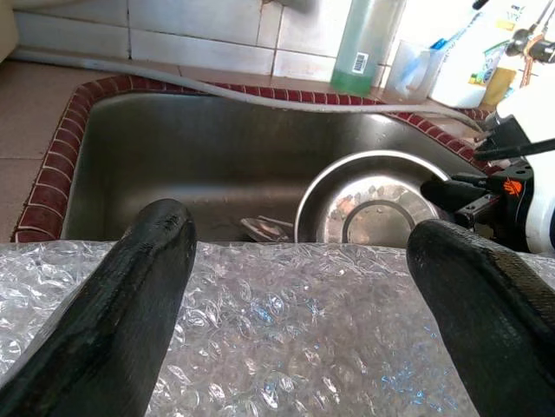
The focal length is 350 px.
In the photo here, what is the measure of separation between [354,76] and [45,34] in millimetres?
387

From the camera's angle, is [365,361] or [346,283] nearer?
[365,361]

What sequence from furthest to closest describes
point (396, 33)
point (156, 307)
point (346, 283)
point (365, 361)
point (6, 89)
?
point (396, 33) → point (6, 89) → point (346, 283) → point (365, 361) → point (156, 307)

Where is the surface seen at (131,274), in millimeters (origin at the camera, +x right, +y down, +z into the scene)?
(-28, 12, 65)

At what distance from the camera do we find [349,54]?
486 millimetres

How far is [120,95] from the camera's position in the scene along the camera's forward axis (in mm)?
362

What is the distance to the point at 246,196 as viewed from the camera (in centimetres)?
48.7

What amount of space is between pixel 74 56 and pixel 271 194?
0.961 feet

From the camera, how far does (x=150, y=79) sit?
38.8 centimetres

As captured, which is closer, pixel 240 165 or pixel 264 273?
pixel 264 273

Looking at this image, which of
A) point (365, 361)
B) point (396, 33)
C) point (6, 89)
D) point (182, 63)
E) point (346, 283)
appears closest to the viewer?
point (365, 361)

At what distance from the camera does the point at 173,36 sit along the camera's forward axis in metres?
0.438

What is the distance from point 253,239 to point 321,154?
16.5cm

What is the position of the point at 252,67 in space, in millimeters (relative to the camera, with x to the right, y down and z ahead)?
(-40, -202, 497)

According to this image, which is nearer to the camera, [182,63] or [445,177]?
[445,177]

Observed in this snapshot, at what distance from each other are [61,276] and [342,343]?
93 millimetres

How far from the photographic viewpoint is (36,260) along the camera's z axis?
11.2 cm

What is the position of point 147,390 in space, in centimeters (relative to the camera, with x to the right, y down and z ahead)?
(-2.7, 3.7, 7.0)

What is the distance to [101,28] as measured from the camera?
0.406 m

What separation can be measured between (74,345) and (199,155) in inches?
15.87

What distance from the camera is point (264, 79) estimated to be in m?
0.490

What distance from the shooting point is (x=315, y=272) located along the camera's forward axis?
13.3cm

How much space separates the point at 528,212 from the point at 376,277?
0.162 meters
